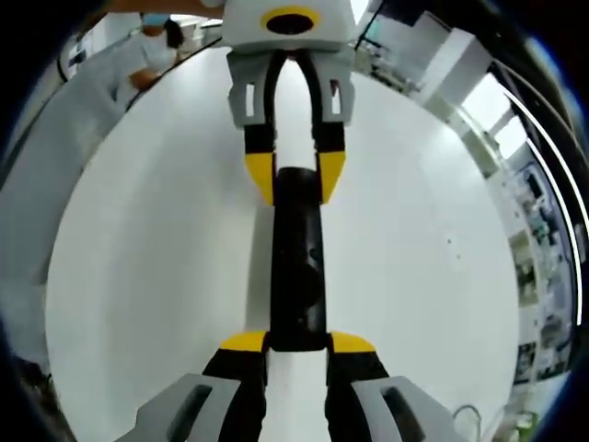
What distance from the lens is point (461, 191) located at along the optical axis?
13.96 inches

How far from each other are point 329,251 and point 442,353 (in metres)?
0.227

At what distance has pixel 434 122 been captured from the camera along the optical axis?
0.541m

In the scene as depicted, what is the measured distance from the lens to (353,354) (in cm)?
7.4

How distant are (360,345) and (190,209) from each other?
0.181 m

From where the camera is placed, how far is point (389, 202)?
0.245 metres

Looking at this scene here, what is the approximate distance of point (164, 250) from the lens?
0.149 metres

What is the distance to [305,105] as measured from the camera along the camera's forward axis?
292mm

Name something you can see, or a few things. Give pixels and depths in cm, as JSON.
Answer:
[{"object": "remote", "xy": [299, 267], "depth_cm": 11.9}]

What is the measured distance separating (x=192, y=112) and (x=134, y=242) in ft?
0.696

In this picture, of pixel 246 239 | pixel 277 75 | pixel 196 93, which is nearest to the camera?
pixel 277 75

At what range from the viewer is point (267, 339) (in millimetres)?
96

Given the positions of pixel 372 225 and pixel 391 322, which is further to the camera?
pixel 372 225

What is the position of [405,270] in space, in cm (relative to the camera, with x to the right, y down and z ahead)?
(13.3, 4.2, 20.8)

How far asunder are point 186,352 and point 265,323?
0.075 meters

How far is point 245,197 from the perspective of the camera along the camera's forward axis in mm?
190

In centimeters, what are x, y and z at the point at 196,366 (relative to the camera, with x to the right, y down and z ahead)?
(-8.2, 10.9, 11.9)

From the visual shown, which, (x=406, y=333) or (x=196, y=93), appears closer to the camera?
(x=406, y=333)
